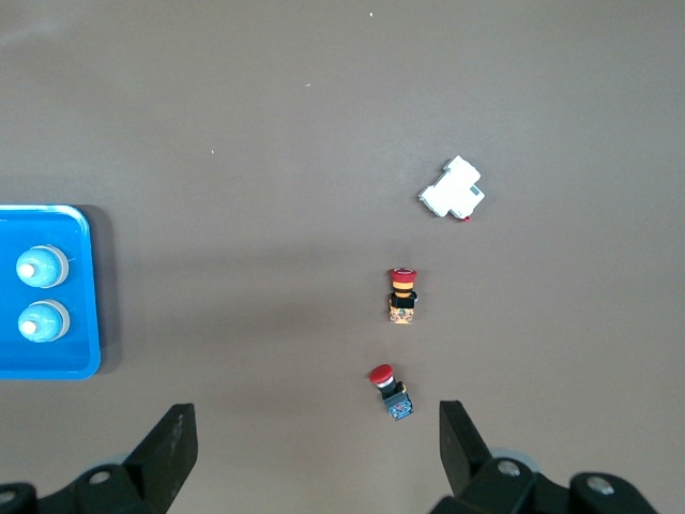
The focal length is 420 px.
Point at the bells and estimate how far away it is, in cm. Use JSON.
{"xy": [41, 268], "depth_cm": 58.3}
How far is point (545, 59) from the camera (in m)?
0.571
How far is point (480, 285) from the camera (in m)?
0.619
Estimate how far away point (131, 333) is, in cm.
64.4
